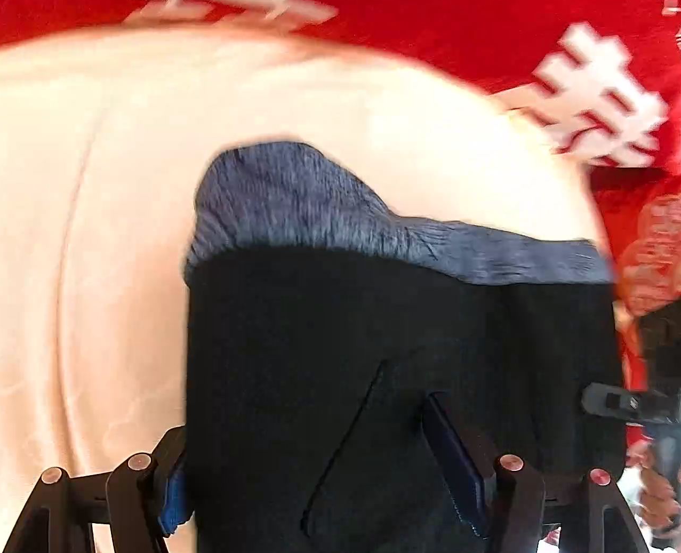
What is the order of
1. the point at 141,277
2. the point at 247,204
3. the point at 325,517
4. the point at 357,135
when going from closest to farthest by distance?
the point at 325,517 < the point at 247,204 < the point at 141,277 < the point at 357,135

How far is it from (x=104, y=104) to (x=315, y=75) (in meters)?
0.168

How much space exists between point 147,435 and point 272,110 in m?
0.230

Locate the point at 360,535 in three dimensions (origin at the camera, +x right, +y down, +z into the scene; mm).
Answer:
(9, 96, 97)

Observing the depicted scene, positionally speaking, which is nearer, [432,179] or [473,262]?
[473,262]

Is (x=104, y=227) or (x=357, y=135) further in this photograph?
(x=357, y=135)

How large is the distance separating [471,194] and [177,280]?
0.823ft

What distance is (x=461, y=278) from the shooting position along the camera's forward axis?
0.164m

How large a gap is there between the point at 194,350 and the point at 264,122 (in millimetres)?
174

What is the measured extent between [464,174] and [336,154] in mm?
129

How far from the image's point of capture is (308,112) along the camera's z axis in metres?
0.232

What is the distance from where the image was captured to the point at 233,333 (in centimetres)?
11.0

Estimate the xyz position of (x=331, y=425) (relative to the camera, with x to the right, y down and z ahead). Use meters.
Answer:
(-0.003, 0.053, 0.111)

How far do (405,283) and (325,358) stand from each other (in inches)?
1.96

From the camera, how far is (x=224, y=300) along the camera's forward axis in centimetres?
11.3

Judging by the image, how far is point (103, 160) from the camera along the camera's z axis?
0.163 metres

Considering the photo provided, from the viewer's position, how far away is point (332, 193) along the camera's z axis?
0.137 metres

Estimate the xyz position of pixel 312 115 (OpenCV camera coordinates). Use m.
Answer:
(-0.020, -0.124, 0.233)

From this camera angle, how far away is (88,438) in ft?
0.429

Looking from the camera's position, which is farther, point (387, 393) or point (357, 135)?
point (357, 135)

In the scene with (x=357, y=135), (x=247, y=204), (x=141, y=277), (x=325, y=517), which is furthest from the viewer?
(x=357, y=135)

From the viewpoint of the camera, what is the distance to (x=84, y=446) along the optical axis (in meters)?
0.128

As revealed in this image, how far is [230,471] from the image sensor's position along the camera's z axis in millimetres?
91
